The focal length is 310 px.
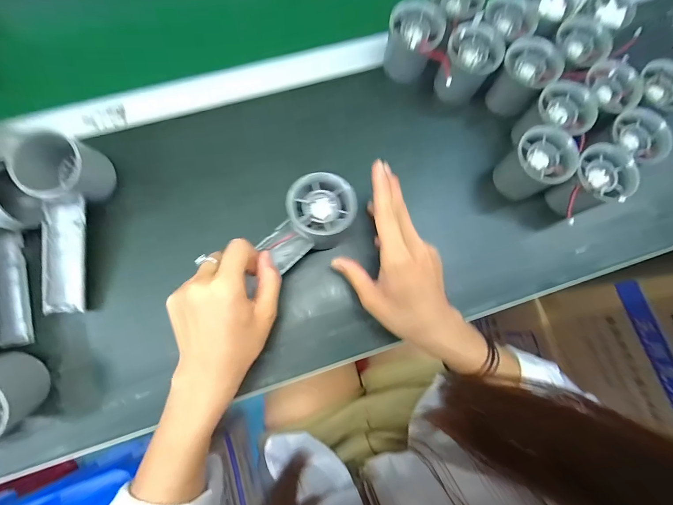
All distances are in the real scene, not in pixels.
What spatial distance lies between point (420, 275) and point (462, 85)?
22.7 cm

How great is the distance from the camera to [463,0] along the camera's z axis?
0.329 meters

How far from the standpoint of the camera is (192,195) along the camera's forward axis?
0.457 meters

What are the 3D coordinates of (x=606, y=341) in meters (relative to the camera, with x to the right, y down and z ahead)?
(0.421, 0.140, 0.481)

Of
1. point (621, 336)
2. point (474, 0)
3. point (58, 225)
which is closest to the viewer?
point (58, 225)

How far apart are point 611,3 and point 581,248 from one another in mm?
268

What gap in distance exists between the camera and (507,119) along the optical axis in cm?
34.4

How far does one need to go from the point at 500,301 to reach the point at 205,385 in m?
0.345

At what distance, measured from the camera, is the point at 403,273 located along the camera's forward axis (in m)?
0.243

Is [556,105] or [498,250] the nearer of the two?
[556,105]

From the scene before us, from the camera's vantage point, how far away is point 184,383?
0.232m

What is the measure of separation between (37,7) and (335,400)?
90.6cm

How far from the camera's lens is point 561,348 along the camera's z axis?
54.9cm

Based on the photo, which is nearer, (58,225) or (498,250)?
(58,225)

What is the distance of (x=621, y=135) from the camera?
29.7 cm

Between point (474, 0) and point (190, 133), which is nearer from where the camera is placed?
point (474, 0)

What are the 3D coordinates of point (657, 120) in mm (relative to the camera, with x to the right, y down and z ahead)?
(309, -127, 296)

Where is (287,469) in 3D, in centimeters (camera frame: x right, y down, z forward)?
(-3.8, 16.9, 23.9)

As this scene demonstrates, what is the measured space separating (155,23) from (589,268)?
36.96 inches

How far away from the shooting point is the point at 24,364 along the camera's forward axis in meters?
0.277

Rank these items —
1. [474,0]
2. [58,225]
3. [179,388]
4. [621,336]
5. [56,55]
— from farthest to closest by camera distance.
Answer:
[56,55]
[621,336]
[474,0]
[58,225]
[179,388]

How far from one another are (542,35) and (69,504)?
74.4 centimetres

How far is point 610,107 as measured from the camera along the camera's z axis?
0.306m
